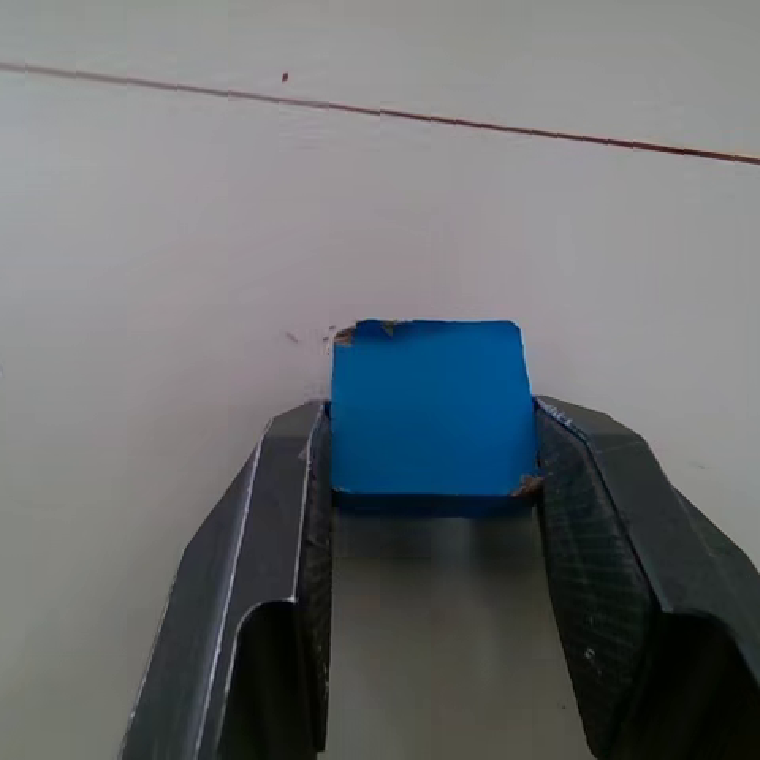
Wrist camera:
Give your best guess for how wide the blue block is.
3 centimetres
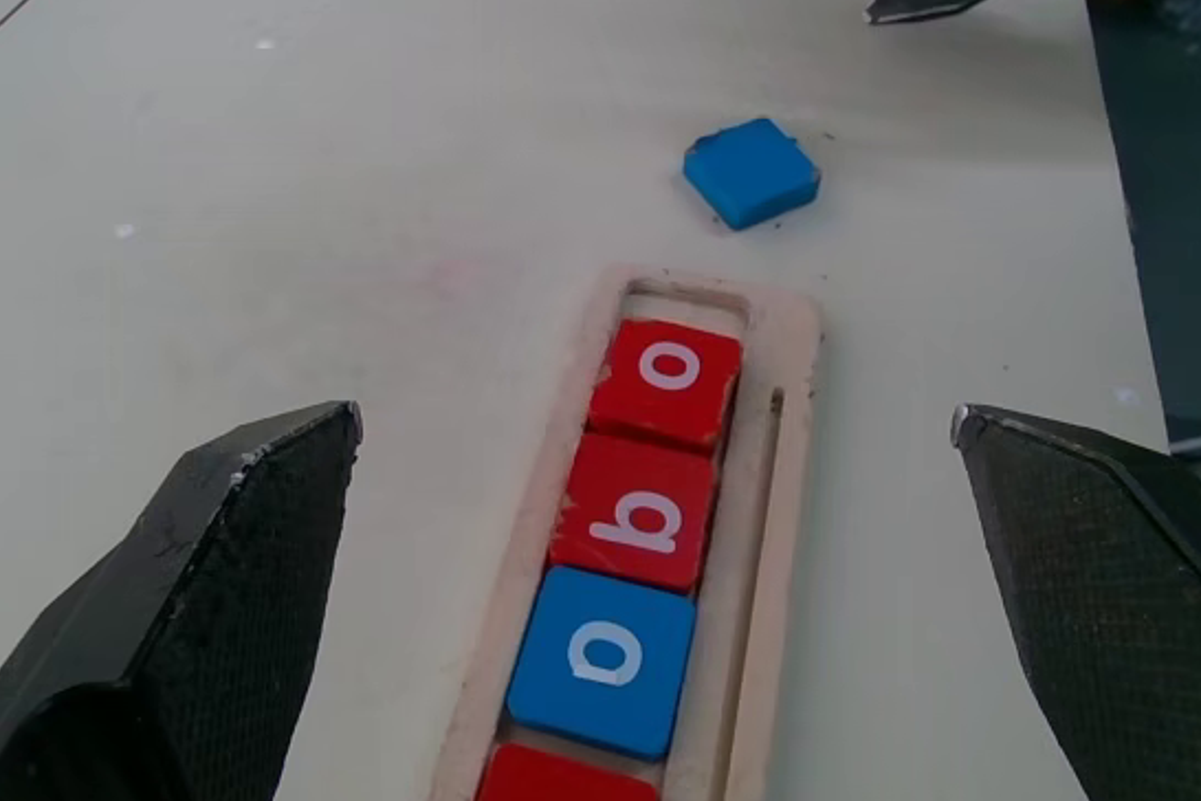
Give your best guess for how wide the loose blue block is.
3 centimetres
